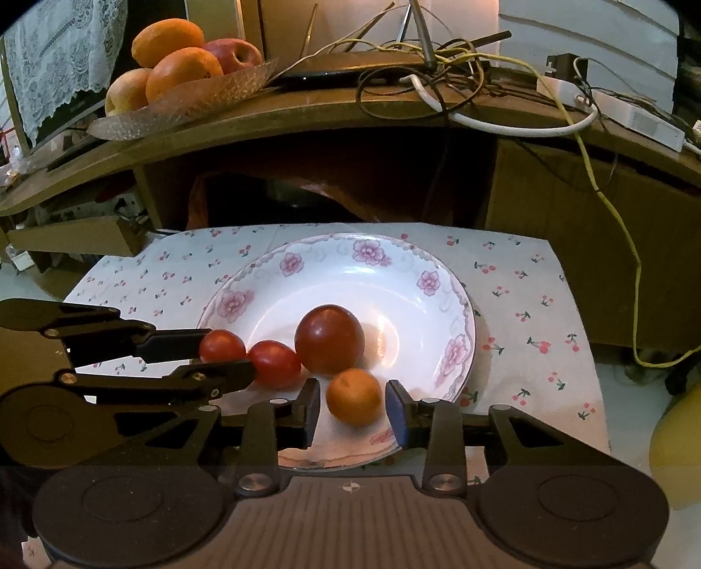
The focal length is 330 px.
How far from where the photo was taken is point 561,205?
0.25m

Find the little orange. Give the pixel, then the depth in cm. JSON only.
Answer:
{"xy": [354, 396], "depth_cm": 16.5}

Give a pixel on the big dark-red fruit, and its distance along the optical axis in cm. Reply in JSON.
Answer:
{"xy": [330, 339], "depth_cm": 18.1}

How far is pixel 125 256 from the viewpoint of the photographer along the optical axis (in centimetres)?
35.4

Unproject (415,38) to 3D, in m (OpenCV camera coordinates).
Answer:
(0.119, -0.511, 0.450)

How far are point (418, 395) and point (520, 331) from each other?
0.315 feet

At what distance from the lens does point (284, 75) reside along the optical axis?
0.32 m

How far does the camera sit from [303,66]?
0.33m

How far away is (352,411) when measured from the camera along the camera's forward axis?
0.16m

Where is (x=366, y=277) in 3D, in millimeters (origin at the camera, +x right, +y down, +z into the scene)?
(10, -23, 252)

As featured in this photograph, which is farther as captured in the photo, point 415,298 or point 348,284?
point 348,284

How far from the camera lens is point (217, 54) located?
9.83 inches

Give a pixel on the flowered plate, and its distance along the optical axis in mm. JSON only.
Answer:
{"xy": [456, 302], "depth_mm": 200}

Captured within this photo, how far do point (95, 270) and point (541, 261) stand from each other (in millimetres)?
539

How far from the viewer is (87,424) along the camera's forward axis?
73 millimetres

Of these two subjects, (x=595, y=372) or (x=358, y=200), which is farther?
(x=358, y=200)

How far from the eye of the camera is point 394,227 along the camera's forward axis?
30.5 centimetres

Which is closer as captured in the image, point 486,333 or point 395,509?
point 395,509

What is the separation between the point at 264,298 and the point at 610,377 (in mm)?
594

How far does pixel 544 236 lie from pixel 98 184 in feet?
2.11
